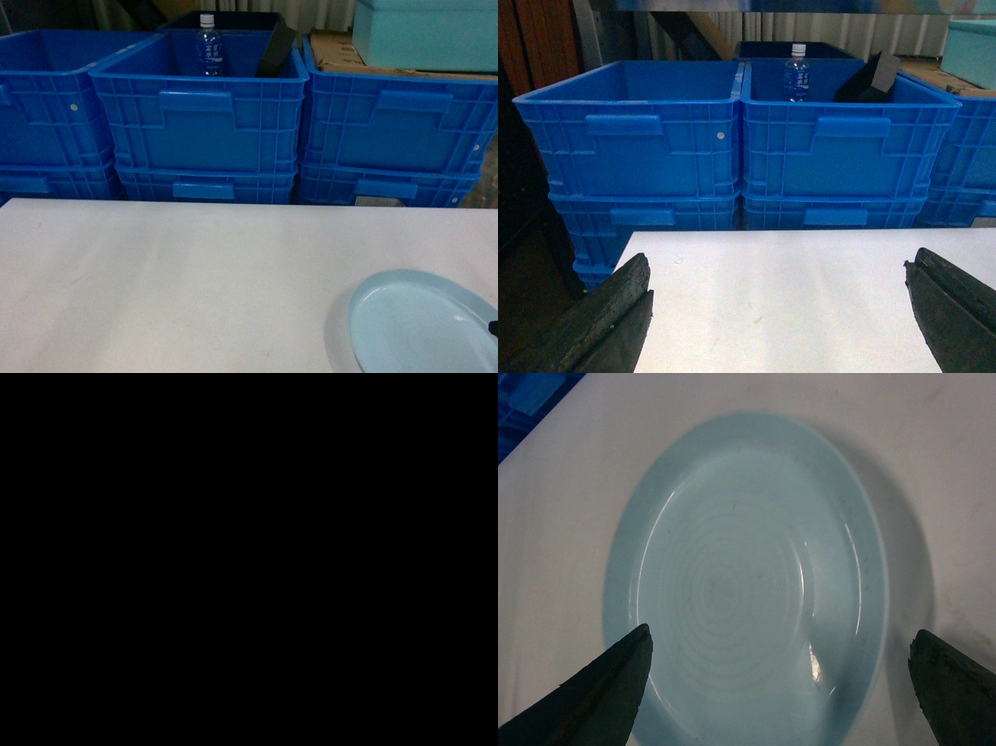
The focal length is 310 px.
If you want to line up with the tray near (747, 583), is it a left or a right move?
Left.
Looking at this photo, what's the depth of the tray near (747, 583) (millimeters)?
160 millimeters.
